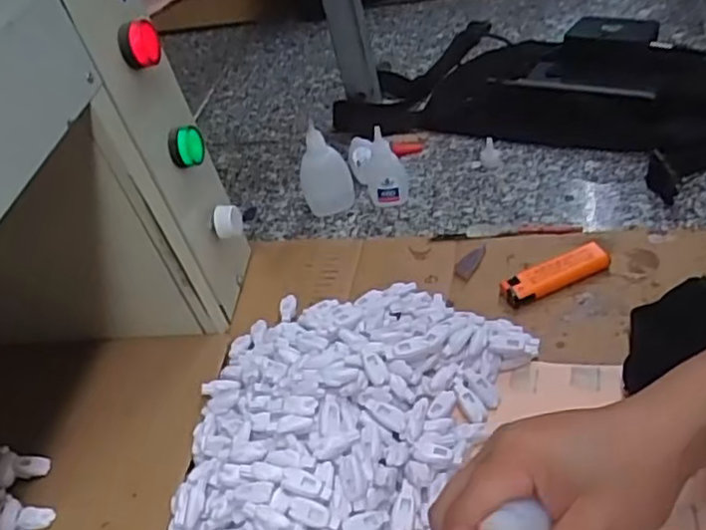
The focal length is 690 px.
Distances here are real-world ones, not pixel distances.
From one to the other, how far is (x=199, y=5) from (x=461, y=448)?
0.76 meters

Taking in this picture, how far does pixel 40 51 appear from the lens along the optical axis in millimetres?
358

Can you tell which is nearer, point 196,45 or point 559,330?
point 559,330

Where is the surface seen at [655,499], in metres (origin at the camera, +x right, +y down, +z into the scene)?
(0.122, 0.095, 0.280)

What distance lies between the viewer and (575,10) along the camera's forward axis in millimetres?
775

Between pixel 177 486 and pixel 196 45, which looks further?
pixel 196 45

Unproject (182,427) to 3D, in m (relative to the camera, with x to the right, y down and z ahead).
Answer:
(-0.113, 0.108, 0.460)

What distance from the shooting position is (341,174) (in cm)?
61.1

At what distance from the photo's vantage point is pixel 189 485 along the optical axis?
1.360ft

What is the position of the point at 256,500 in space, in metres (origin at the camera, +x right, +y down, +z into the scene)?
(-0.053, 0.130, 0.382)

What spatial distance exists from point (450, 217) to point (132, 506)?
1.089ft

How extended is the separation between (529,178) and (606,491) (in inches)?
14.54

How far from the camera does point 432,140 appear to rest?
66.7cm

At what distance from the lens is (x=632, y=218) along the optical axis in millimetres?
543

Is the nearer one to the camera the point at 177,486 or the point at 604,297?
the point at 177,486

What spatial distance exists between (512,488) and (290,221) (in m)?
0.39

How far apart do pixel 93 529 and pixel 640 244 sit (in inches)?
16.64

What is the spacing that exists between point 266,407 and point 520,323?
18.3 centimetres

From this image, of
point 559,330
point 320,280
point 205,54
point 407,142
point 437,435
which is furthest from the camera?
point 205,54

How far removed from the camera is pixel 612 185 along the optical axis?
0.57 m

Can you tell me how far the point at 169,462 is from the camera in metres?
0.45

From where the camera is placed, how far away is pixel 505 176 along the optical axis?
60.9 cm

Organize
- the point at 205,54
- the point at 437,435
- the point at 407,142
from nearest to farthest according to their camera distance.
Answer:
the point at 437,435 < the point at 407,142 < the point at 205,54
